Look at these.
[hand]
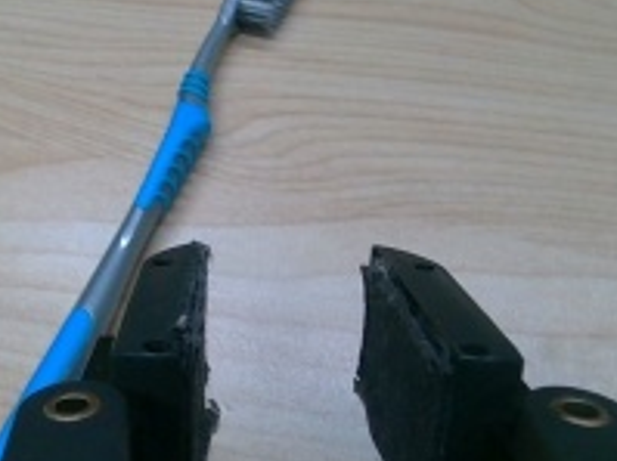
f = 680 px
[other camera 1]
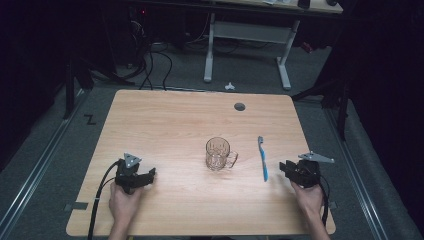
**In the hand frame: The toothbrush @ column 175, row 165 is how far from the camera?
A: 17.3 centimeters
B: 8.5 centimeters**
A

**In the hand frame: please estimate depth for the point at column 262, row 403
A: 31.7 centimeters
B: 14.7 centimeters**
B

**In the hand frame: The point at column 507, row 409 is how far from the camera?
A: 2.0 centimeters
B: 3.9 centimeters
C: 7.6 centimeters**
C

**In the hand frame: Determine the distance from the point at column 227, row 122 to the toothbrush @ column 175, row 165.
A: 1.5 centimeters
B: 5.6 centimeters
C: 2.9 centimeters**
C

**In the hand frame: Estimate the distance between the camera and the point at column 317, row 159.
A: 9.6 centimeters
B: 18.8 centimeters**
B

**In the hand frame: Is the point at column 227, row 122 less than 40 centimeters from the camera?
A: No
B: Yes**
B

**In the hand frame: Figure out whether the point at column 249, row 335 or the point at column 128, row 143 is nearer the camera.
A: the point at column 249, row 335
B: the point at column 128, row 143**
A

